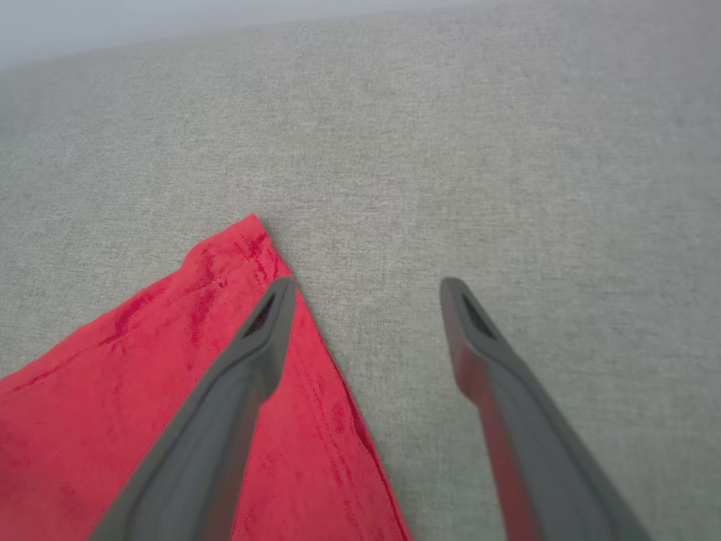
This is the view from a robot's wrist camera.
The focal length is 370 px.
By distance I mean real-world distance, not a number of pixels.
Query: Give an estimate of the distance between the point at column 58, row 179 and the point at column 251, row 260.
Result: Roughly 18.3 centimeters.
Query: Checking: how far is the point at column 306, row 333 from my camera right now?
Result: Roughly 17.6 centimeters.
Query: How much distance separates the camera from the point at column 348, row 479?
Result: Roughly 15.1 centimeters.
Query: Measure the straight-line distance from the point at column 44, row 461 to the point at column 517, row 169.
Result: Roughly 28.5 centimeters.
Query: What's the range from the camera to the point at column 251, row 260?
Result: Roughly 19.6 centimeters.
Query: is the point at column 481, row 244 nearer to camera compared to the point at column 58, row 179
Result: Yes.
Query: What's the distance from my viewpoint to the point at column 44, row 461?
Result: Roughly 17.5 centimeters.
